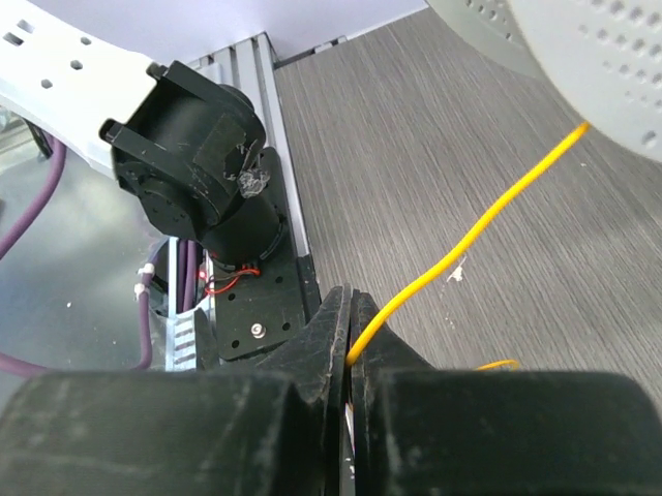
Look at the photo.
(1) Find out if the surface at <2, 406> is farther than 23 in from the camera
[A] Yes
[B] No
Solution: [B] No
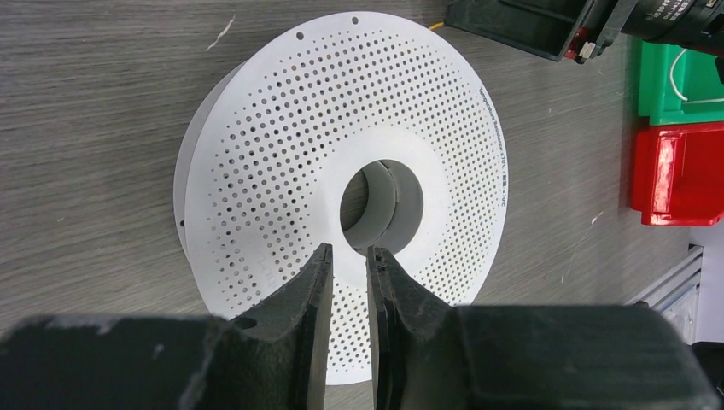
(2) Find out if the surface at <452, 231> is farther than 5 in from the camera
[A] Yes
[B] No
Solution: [A] Yes
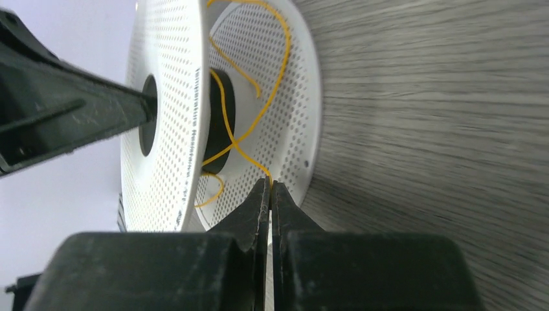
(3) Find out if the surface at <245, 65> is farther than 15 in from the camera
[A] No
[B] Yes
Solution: [A] No
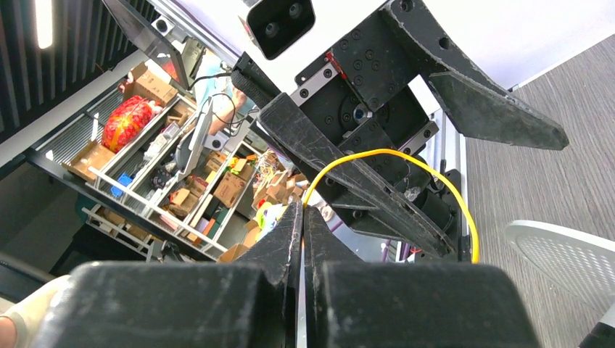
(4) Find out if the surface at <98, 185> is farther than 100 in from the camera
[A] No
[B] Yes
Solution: [B] Yes
